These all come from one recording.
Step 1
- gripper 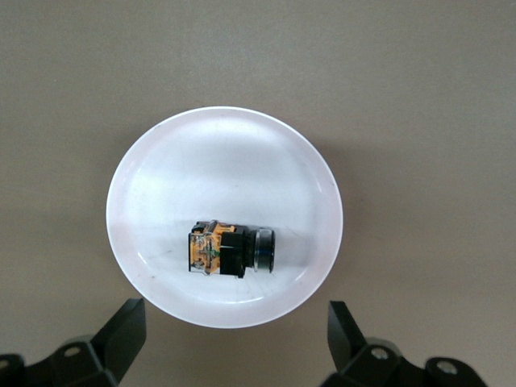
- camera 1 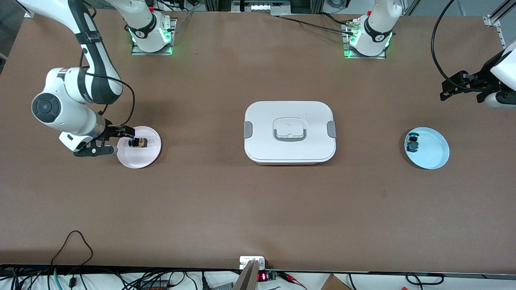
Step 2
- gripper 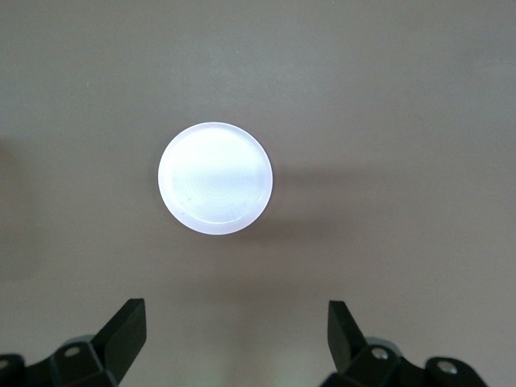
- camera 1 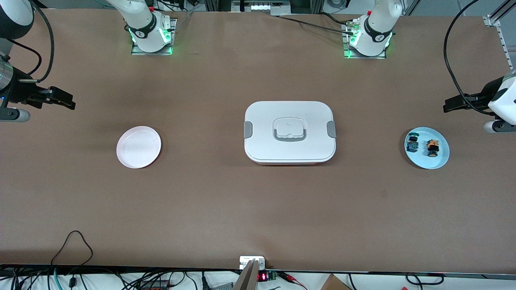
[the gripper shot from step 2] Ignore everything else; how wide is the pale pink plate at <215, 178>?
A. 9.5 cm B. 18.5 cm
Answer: B
